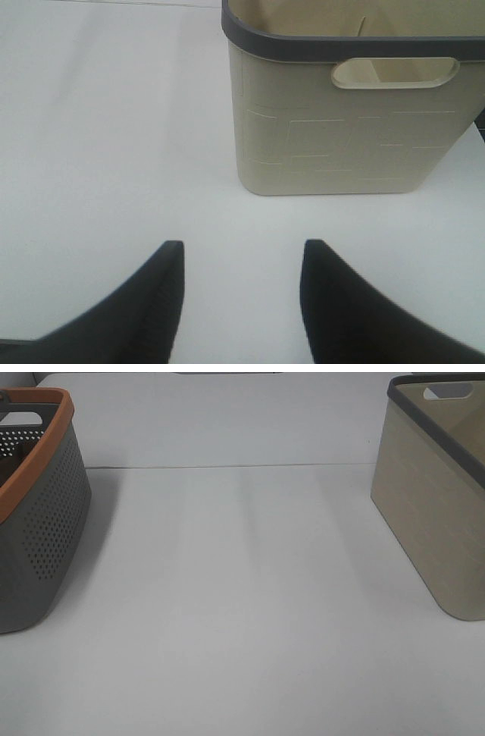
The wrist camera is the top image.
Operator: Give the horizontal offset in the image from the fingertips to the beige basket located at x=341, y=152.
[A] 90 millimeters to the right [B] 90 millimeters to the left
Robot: A
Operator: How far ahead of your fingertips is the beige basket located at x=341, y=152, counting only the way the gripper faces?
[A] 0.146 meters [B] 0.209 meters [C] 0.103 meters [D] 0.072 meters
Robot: B
